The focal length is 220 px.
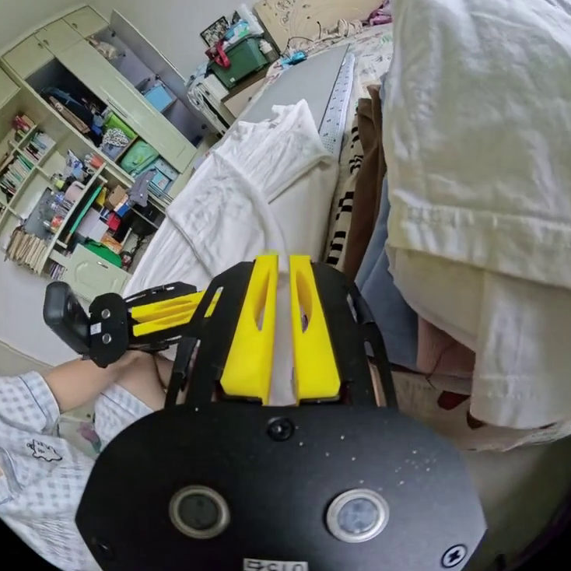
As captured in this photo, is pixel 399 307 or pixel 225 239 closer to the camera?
pixel 399 307

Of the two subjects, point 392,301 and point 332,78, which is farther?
point 332,78

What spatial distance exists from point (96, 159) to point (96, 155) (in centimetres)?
4.4

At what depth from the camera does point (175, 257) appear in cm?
47.5

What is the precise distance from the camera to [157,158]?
6.854ft

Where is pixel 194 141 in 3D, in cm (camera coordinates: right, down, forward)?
(-130.6, -202.3, 254.0)

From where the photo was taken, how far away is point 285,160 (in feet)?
1.320

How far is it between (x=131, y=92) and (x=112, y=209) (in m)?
1.438

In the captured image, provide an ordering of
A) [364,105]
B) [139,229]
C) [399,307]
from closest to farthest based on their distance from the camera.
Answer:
[399,307] < [364,105] < [139,229]

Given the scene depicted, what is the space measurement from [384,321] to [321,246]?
14.4cm

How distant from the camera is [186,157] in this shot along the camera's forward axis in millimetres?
2342

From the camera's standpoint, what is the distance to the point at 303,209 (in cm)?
32.6

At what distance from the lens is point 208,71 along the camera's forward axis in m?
1.440

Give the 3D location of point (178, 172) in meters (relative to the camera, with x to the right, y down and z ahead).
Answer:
(-1.380, -1.423, 2.363)

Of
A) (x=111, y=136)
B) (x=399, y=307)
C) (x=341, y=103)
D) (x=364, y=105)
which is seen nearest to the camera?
(x=399, y=307)

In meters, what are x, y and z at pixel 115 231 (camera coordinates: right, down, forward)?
(-2.057, -0.603, 2.112)

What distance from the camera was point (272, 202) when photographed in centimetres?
37.2

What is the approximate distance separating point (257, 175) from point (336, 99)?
0.339m

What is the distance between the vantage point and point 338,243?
27.8 centimetres

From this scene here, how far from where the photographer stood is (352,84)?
46.5 centimetres

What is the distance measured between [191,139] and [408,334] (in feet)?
11.412

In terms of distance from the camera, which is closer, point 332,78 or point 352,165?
point 352,165

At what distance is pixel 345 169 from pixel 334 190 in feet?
0.175
